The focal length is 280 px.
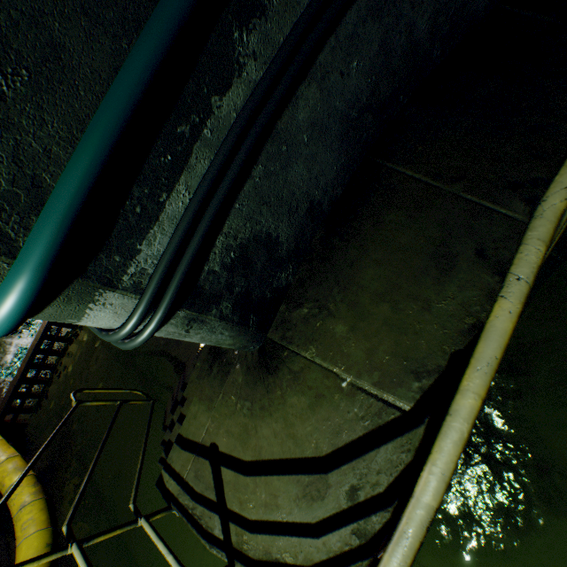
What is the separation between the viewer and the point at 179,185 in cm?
141

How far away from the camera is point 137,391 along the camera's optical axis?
4.05 meters

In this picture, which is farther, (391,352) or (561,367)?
(561,367)

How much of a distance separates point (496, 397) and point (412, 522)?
2.26 m

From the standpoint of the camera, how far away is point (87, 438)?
4.89m

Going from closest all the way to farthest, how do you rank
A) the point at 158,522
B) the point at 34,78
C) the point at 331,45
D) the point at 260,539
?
the point at 34,78 → the point at 331,45 → the point at 260,539 → the point at 158,522

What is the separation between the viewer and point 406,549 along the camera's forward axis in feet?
1.78

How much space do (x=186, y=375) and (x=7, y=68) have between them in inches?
126

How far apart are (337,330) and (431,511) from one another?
1527 mm

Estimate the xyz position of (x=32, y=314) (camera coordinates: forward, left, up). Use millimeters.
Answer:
(1170, 1036, -130)

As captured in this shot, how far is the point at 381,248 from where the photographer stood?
6.82ft

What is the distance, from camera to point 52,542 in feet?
13.1

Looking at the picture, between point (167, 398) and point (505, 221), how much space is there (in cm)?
419

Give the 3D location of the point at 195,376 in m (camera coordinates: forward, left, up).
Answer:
(3.12, 0.97, -1.02)

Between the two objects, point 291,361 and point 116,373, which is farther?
point 116,373

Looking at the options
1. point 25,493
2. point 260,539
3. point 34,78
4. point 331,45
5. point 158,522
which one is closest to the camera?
point 34,78

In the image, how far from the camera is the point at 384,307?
1.94 meters

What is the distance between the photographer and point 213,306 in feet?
6.01

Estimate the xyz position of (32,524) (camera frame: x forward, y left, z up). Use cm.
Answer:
(402, 356, -342)

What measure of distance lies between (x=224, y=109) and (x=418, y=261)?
1494mm

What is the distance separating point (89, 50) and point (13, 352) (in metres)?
28.4

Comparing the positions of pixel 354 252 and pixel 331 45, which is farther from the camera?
pixel 354 252

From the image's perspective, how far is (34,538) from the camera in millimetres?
3908
